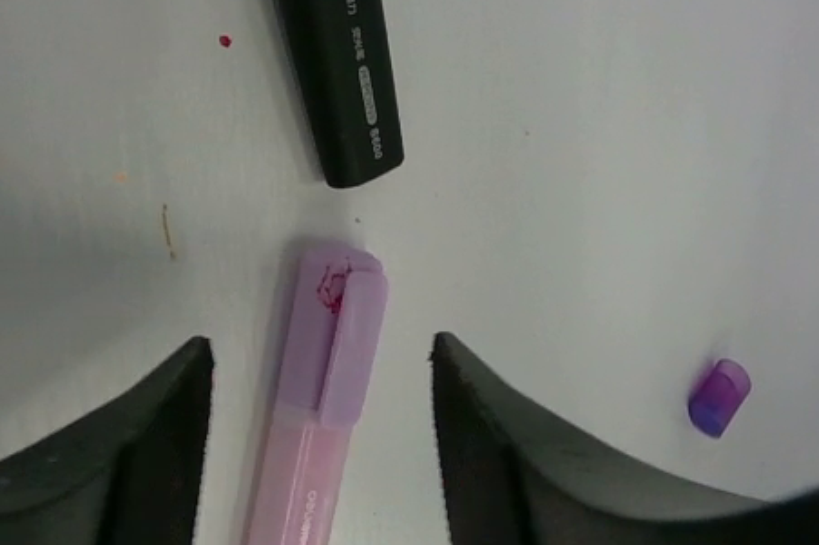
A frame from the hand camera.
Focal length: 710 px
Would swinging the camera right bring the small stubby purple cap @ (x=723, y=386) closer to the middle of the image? yes
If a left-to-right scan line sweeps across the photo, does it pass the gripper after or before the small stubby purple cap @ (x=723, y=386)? before
